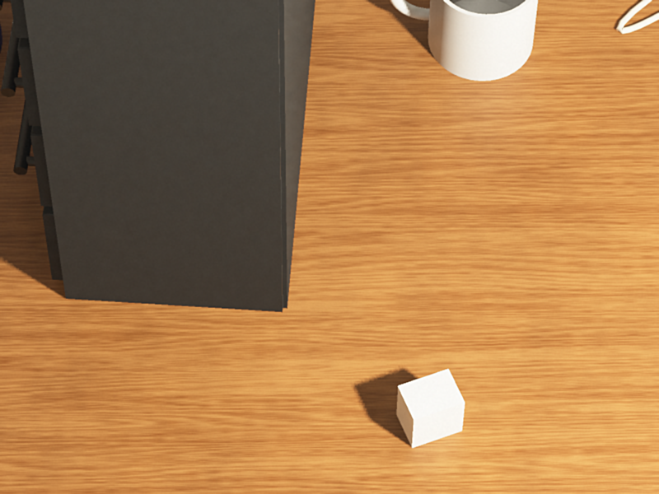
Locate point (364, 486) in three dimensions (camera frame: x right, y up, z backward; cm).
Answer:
(2.6, -17.8, -196.7)

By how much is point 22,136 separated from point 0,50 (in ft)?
0.473

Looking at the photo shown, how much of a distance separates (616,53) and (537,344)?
0.294 meters

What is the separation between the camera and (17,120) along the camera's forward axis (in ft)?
7.057

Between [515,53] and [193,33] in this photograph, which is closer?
[193,33]

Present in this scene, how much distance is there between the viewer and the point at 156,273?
201.7cm

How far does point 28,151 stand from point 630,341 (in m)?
0.491

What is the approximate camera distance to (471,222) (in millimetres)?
2099

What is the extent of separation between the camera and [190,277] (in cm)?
201.9

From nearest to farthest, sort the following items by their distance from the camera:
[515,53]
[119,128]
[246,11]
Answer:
[246,11], [119,128], [515,53]

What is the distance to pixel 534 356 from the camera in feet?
6.663

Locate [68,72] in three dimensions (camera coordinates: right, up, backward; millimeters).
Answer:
(-179, 120, -1811)

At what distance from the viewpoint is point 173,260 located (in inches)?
78.74

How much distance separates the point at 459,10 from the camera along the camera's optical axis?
83.11 inches

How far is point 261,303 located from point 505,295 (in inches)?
7.51

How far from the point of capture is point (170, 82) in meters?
1.813
